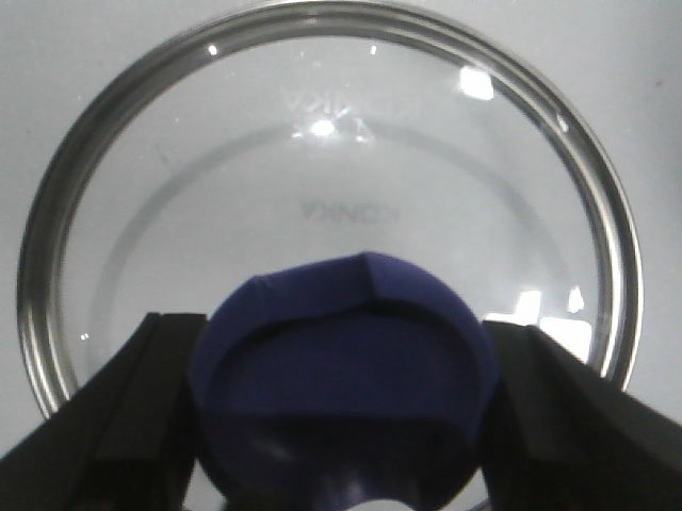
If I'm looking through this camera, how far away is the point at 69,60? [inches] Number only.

7.0

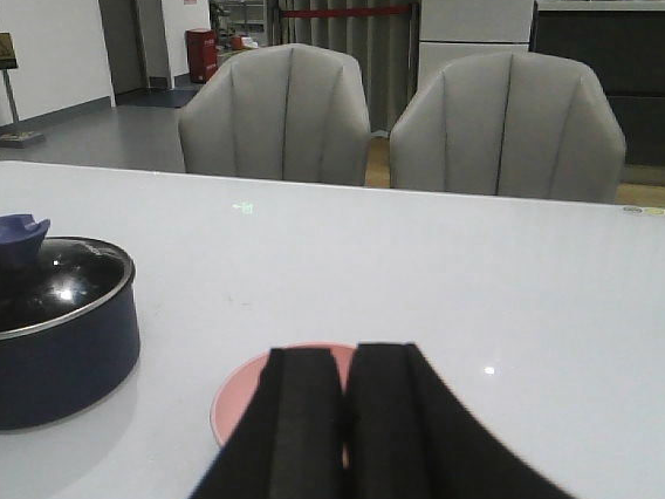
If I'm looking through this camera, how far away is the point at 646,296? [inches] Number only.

24.7

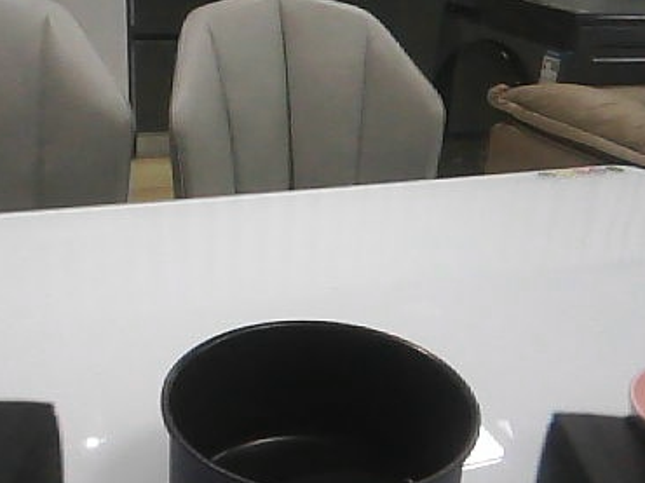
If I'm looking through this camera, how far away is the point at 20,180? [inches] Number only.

52.1

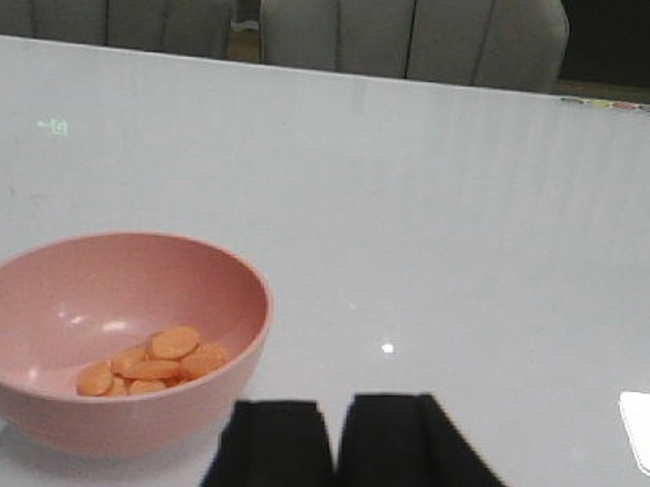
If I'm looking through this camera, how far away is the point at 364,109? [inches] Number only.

31.2

